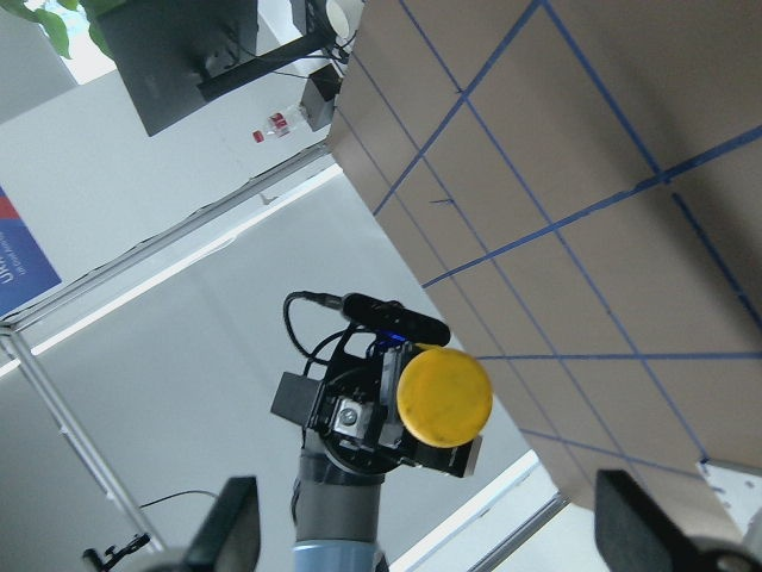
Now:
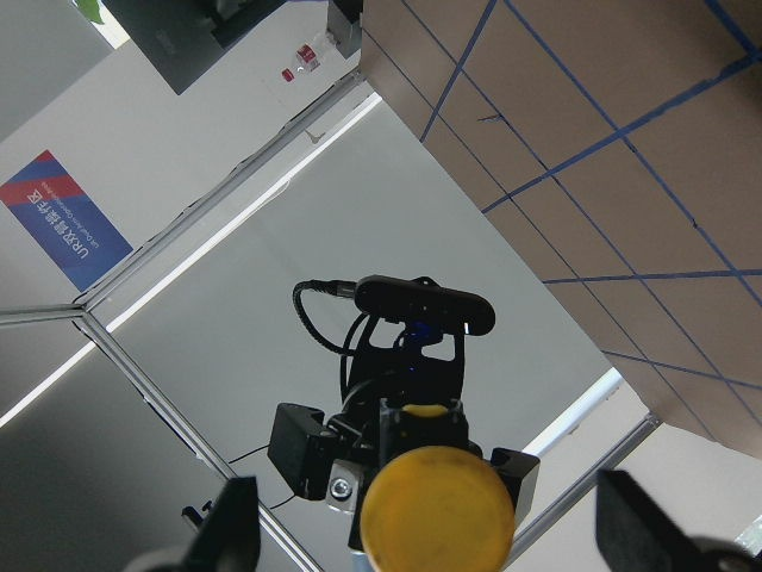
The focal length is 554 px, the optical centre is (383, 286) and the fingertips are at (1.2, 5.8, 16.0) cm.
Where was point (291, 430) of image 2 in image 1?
[301, 382]
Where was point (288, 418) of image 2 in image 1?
[297, 377]
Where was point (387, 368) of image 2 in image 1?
[362, 365]
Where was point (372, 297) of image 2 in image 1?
[357, 307]
